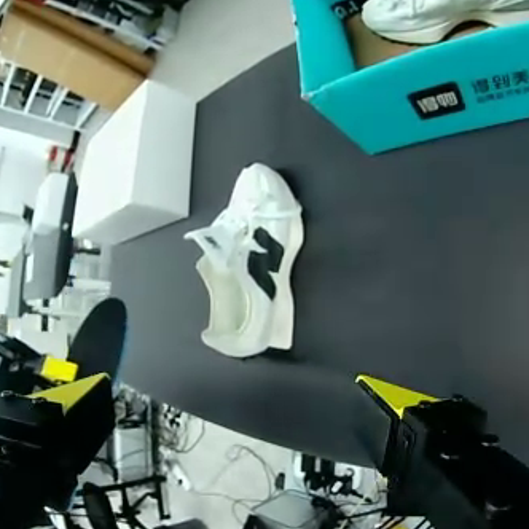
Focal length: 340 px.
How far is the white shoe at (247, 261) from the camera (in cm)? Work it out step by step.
Real span ≈ 14.2 cm
Edge pixels: (198, 269), (297, 253)
Span in pixels = sqrt((297 - 198)^2 + (269 - 253)^2) = 100 px
Depth = focal length * real span / span in pixels = 340 * 14.2 / 100 = 48.3 cm
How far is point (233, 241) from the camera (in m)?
0.445
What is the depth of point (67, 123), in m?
4.428
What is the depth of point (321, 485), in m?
0.987
